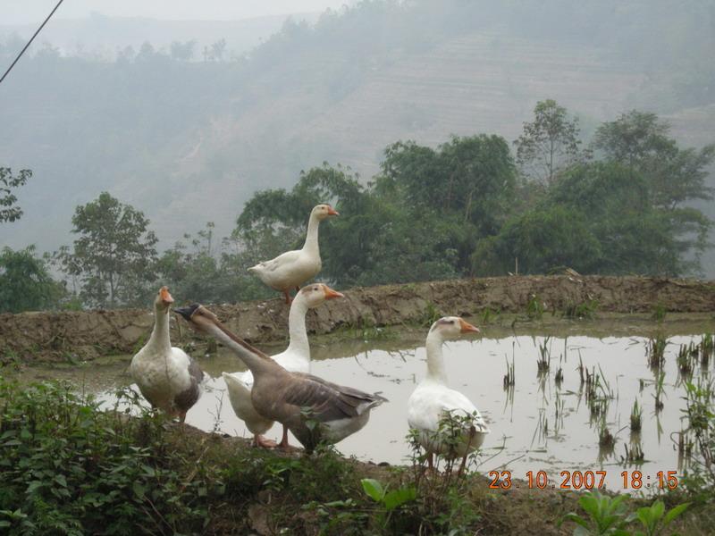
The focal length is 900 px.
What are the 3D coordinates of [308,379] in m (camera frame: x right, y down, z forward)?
(-0.33, 0.75, 6.04)

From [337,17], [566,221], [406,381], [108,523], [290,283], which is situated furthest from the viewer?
[337,17]

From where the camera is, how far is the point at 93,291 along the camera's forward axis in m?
20.1

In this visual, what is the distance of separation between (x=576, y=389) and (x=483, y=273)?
1099cm

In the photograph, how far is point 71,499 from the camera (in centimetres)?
527

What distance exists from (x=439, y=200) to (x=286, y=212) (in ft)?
12.0

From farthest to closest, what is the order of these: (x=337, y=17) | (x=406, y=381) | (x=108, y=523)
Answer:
1. (x=337, y=17)
2. (x=406, y=381)
3. (x=108, y=523)

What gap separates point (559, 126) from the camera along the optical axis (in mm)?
24797

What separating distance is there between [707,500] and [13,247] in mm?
43405

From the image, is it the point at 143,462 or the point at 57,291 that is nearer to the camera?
the point at 143,462

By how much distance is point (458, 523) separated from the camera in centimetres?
482

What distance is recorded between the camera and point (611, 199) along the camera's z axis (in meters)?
21.9

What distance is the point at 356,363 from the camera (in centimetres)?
961

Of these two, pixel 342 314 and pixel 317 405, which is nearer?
pixel 317 405

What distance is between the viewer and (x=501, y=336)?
35.4 ft

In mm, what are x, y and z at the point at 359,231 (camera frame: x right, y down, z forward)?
(48, -780, 19422)

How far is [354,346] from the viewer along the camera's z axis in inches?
413

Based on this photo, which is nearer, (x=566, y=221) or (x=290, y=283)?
(x=290, y=283)

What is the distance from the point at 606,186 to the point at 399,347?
509 inches

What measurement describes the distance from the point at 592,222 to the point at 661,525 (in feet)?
55.8

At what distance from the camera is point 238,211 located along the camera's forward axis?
42344 mm

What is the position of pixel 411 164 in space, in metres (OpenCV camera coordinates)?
(1.28, -2.43, 21.25)

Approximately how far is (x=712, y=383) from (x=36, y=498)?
6.05 metres
